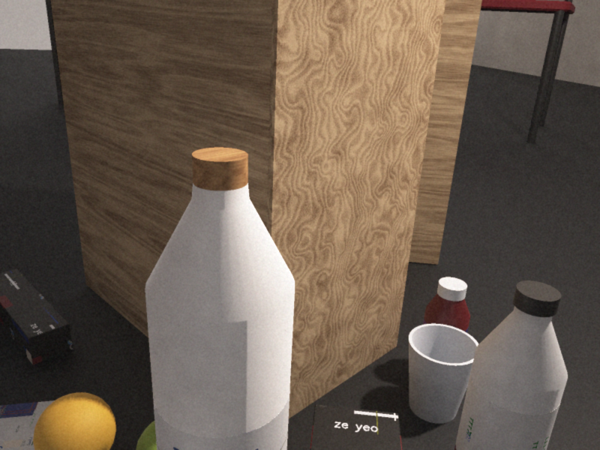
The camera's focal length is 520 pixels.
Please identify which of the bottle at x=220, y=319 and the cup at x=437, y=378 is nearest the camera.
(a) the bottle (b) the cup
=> a
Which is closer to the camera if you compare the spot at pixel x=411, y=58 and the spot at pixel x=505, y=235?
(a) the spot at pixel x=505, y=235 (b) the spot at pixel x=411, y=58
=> b
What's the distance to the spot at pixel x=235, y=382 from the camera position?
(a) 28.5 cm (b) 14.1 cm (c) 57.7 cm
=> a
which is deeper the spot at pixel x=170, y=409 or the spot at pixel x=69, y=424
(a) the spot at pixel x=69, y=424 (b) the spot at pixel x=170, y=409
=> a
